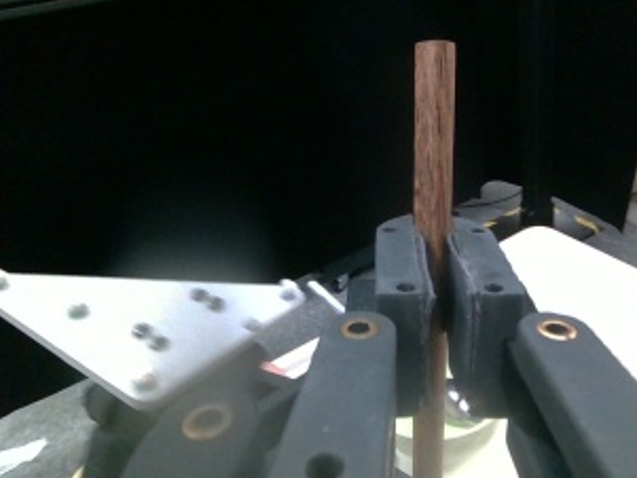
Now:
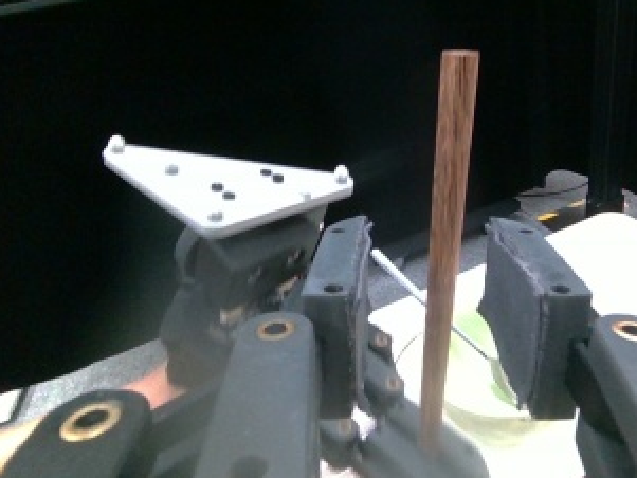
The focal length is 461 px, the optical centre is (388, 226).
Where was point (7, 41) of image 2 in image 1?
out of view
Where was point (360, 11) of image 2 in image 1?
[293, 32]
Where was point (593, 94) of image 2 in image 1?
[520, 108]
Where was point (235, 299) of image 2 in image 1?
hidden
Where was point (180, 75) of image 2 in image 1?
[104, 98]
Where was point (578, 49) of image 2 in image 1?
[505, 67]
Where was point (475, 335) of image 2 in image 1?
hidden
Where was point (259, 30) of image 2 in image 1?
[188, 51]
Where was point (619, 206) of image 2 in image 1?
[550, 212]
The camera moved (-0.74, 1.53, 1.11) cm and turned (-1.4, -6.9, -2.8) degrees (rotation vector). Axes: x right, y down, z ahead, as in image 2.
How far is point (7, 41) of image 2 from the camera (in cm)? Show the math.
Same point in image 1: out of view, so can't triangulate
Estimated depth ≈ 91.1 cm
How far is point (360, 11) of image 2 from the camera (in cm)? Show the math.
Same point in image 1: (293, 32)
Lens distortion: small
Corrected for the turn = (293, 32) rotated by (1.4, 6.9, 2.8) degrees = (359, 19)
Parallax in y = 19 − 11 = 8 px, too small to triangulate
Estimated depth ≈ 118.3 cm
